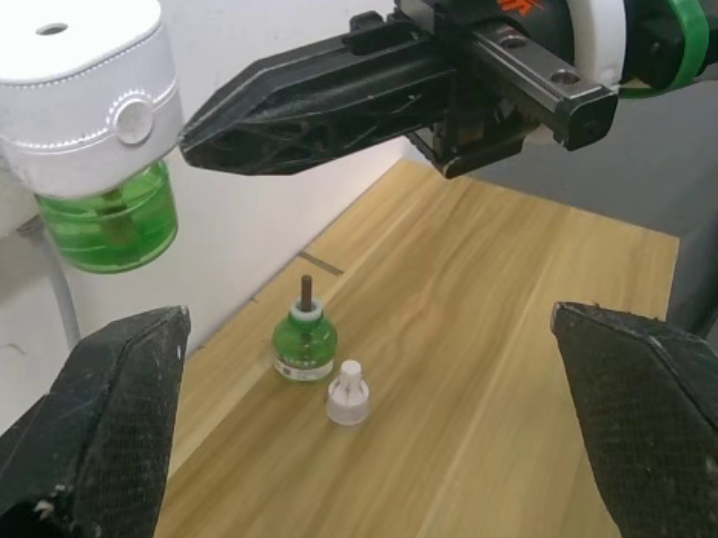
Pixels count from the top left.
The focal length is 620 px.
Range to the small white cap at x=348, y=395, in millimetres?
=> Around 380 mm.
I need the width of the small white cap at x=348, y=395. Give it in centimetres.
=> Around 2.5 cm.
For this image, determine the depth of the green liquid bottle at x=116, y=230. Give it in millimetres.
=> Around 195 mm.
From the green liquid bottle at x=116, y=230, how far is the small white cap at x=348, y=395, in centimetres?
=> Around 22.1 cm.
